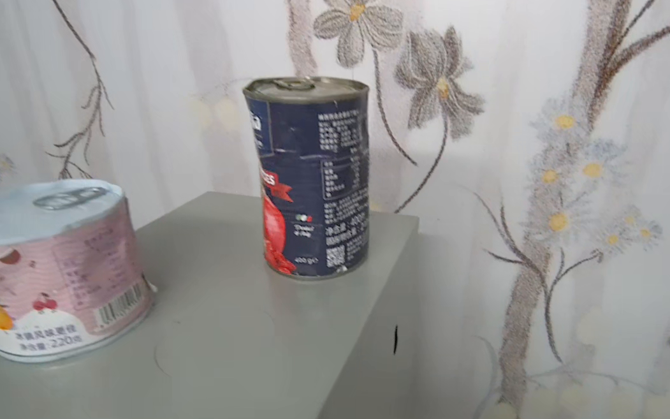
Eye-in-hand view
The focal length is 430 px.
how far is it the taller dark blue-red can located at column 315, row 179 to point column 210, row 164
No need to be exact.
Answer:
approx. 35 centimetres
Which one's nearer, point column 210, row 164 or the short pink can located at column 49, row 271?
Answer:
the short pink can located at column 49, row 271
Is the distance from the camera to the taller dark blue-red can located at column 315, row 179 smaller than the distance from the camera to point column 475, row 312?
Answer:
yep
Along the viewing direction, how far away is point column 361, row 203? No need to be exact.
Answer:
approx. 28 centimetres
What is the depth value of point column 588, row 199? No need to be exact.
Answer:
approx. 42 centimetres
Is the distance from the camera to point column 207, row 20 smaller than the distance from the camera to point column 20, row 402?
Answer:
nope
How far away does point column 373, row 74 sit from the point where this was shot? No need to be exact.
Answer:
approx. 47 centimetres
